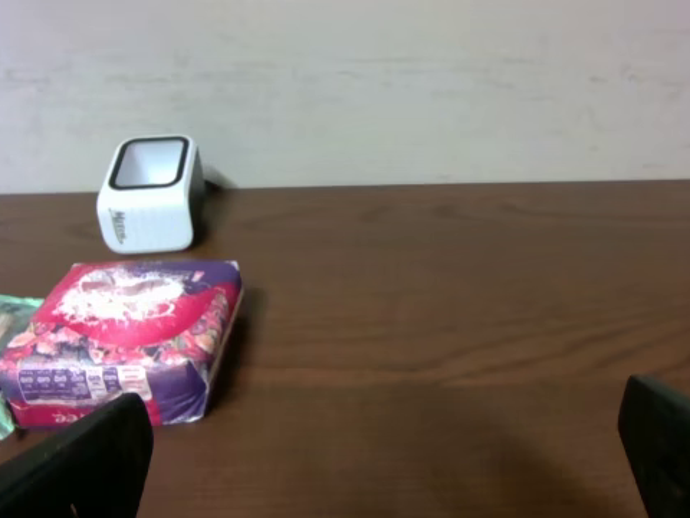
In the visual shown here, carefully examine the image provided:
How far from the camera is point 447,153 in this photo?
1.924 ft

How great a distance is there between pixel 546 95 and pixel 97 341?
529 millimetres

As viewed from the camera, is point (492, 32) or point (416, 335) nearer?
point (416, 335)

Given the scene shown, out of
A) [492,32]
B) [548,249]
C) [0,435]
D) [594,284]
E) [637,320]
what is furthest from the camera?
[492,32]

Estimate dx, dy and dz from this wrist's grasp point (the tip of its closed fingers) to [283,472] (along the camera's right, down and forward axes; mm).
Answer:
(-40, 87, 174)

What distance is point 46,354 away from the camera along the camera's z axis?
281 mm

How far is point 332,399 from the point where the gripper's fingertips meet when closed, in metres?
0.225

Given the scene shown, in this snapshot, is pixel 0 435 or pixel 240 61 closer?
pixel 0 435

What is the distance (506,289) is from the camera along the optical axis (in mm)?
403

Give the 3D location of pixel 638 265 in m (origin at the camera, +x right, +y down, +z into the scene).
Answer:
(0.279, 0.006, 0.423)

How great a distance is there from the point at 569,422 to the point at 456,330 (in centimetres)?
10.7

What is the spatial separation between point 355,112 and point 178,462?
0.428 m

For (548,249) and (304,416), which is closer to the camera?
(304,416)

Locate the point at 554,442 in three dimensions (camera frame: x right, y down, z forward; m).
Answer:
(0.125, 0.110, 0.271)

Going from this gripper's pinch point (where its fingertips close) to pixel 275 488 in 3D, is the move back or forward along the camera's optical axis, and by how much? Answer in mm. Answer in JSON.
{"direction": "forward", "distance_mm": 166}

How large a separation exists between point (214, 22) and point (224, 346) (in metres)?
0.386

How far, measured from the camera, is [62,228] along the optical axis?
548 mm

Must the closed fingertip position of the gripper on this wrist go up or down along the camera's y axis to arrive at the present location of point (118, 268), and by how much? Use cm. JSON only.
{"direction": "up", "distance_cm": 2.8}

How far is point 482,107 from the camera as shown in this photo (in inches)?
21.90

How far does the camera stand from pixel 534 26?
0.509m

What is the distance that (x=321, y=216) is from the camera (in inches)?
21.40

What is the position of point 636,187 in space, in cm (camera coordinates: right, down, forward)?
(37.3, -9.1, 57.2)

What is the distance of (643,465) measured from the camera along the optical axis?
0.276 ft

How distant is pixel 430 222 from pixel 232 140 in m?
0.269

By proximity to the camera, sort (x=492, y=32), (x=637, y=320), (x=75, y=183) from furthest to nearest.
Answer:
(x=75, y=183) → (x=492, y=32) → (x=637, y=320)

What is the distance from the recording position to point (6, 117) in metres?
0.589

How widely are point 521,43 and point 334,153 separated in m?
0.253
